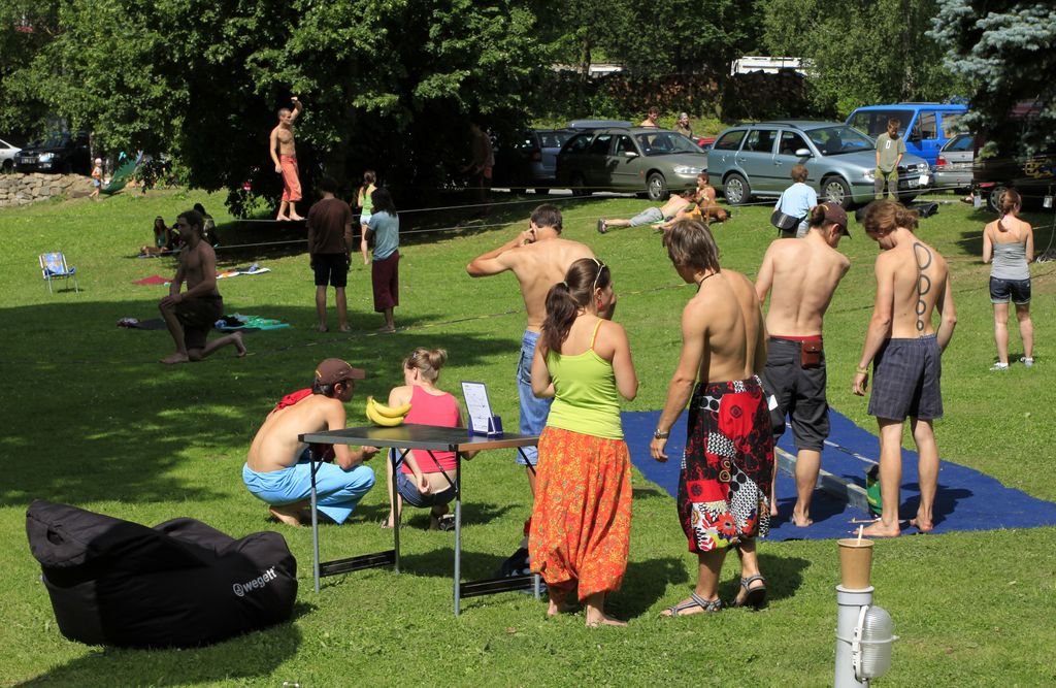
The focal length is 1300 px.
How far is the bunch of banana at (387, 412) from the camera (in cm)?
689.5
